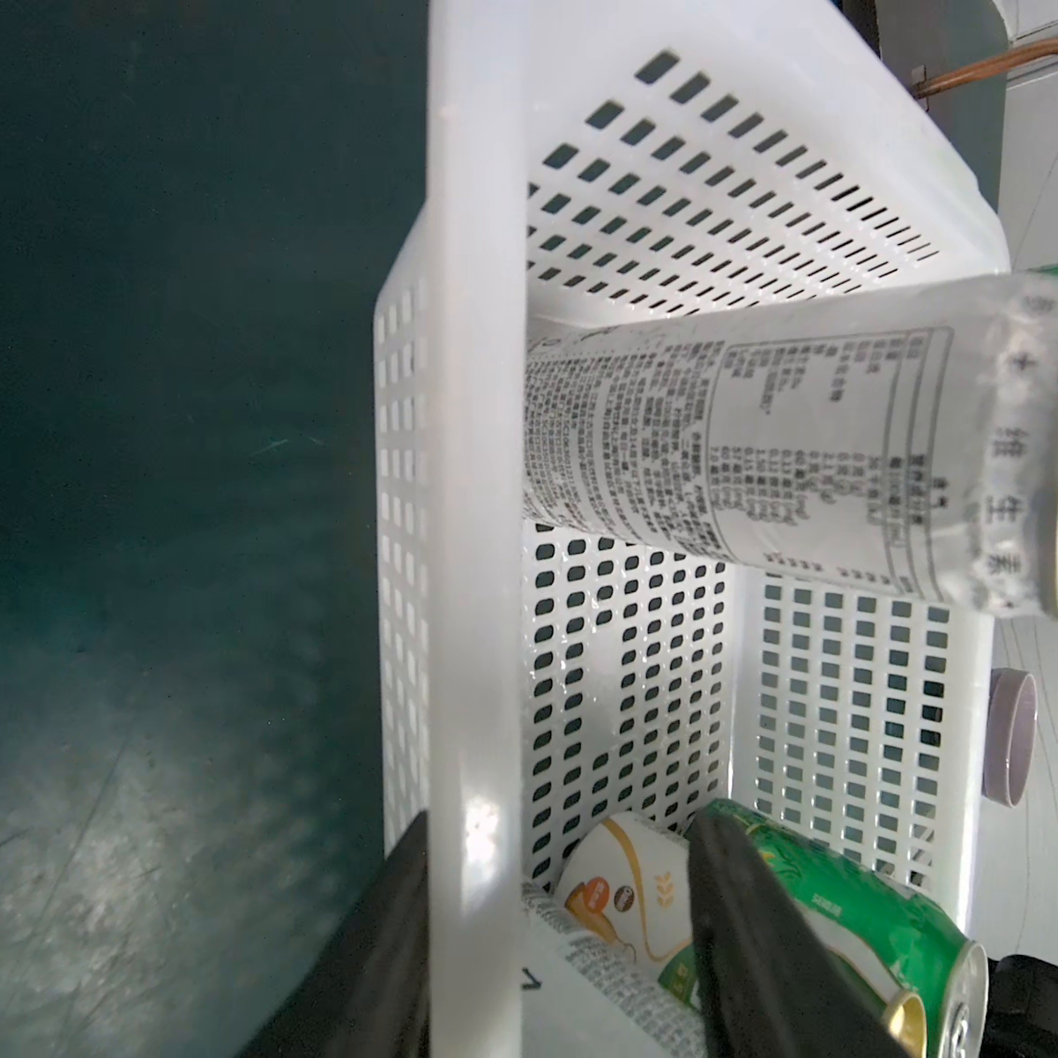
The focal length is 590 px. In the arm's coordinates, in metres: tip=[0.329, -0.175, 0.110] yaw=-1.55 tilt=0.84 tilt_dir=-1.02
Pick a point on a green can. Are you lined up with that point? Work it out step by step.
Green can: pixel (853, 901)
Spot straight below the gripper: (337, 687)
Error right in the picture ≈ 0.143 m
Error up in the picture ≈ -0.086 m
Picture right, in the arm's axes = (cos(yaw), sin(yaw)) = (cos(-1.55), sin(-1.55)) = (0.021, -1.000)
Picture up, in the arm's axes = (-sin(yaw), cos(yaw)) = (1.000, 0.021)
Move = error right * picture right + error up * picture up = 0.143 * (0.021, -1.000) + (-0.086) * (1.000, 0.021) = (-0.083, -0.145) m
Target = tip + move = (0.329, -0.175) + (-0.083, -0.145) = (0.246, -0.320) m
Distance to move = sqrt((-0.083)^2 + (-0.145)^2) = 0.167 m
Lined up (within 0.02 m)? 0.167 >= 0.02, so no
